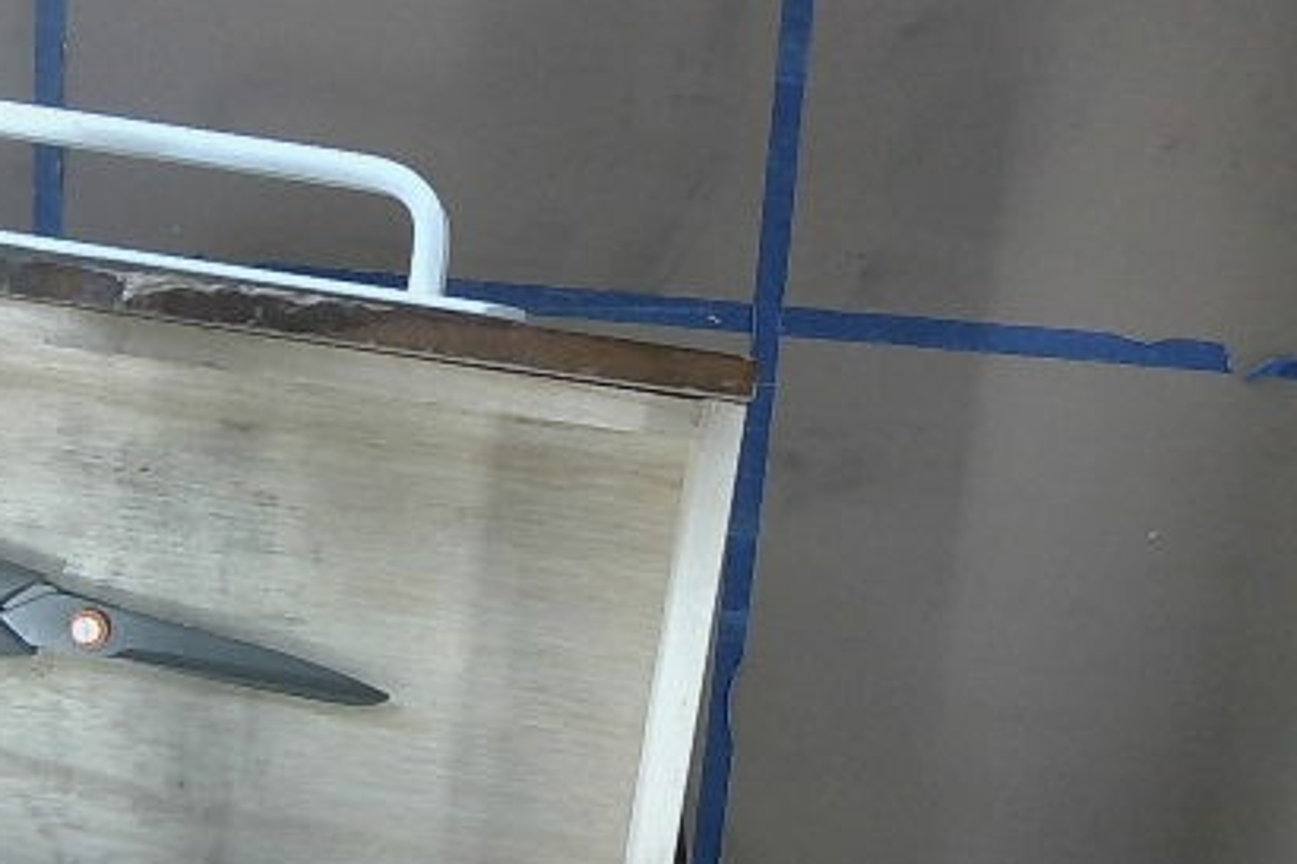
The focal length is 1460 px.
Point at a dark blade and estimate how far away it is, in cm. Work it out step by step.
Pixel: (58, 621)
Edges: (5, 608), (380, 701)
Apparent span = √((380 − 5)² + (701 − 608)²) = 386 px
True span ≈ 9.9 cm
Depth = focal length × true span / apparent span = 1460 × 9.9 / 386 = 37.4 cm
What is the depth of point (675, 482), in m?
0.382
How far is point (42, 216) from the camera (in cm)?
49.4
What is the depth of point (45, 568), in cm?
38.9
